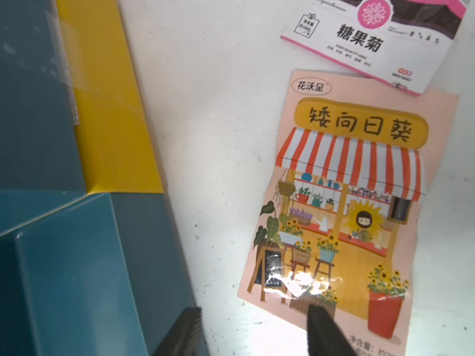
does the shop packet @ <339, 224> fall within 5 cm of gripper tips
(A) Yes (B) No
B
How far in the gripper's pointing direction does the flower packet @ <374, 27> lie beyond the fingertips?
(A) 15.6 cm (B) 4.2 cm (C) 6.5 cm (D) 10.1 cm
A
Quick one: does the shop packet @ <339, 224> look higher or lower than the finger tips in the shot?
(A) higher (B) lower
A
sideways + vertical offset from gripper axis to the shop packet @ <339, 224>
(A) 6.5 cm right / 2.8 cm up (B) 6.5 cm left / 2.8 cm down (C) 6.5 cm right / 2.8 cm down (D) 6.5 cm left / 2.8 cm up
C
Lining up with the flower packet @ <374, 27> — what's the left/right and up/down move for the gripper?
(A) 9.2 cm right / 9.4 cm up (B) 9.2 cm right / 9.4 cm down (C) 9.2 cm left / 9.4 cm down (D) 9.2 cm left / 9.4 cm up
A
